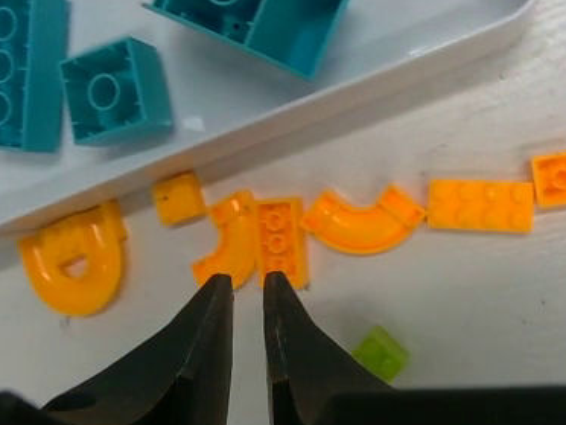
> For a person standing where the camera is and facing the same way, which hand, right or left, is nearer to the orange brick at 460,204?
right
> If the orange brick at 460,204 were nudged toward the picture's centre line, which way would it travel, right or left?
left
